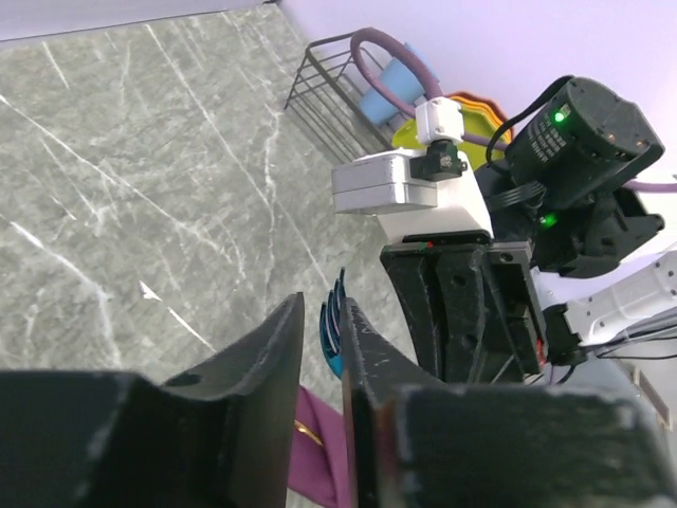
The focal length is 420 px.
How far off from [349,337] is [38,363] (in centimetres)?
32.4

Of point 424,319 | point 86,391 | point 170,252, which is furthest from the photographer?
point 170,252

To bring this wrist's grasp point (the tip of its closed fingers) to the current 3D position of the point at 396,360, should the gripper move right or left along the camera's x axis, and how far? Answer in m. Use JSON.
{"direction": "right", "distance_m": 0.019}

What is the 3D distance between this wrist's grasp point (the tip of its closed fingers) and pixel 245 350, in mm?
58

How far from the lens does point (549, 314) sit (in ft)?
2.045

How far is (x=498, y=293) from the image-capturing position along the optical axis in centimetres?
21.6

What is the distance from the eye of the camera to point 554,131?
22.4cm

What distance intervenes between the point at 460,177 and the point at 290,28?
724 mm

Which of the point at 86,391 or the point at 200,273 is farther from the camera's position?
the point at 200,273

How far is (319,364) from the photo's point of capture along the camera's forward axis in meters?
0.476

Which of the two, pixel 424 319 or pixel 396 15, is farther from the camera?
pixel 396 15

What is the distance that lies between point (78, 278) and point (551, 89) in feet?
1.288

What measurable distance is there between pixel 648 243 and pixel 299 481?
0.354 m

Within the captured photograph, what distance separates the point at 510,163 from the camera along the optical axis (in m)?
0.253

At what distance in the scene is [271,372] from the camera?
0.092 metres

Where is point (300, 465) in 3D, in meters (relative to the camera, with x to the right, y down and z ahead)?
(-0.035, 0.199, 0.394)

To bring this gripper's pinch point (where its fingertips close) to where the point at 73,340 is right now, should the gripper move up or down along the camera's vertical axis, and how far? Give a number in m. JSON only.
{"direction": "down", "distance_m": 0.052}

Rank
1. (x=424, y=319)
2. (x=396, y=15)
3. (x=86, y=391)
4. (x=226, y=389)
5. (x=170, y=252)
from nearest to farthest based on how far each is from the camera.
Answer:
(x=86, y=391)
(x=226, y=389)
(x=424, y=319)
(x=170, y=252)
(x=396, y=15)

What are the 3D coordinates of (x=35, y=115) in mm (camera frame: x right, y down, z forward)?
(-300, -140, 407)

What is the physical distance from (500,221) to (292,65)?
1.979 ft

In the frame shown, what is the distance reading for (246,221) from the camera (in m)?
0.507

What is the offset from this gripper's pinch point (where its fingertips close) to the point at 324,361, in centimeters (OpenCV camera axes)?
(-0.9, 10.4, 33.2)

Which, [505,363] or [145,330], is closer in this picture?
[505,363]

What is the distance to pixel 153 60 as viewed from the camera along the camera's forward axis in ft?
1.762

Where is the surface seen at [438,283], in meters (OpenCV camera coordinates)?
(0.054, 0.014, 0.221)

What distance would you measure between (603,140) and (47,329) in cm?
40.9

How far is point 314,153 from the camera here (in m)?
0.649
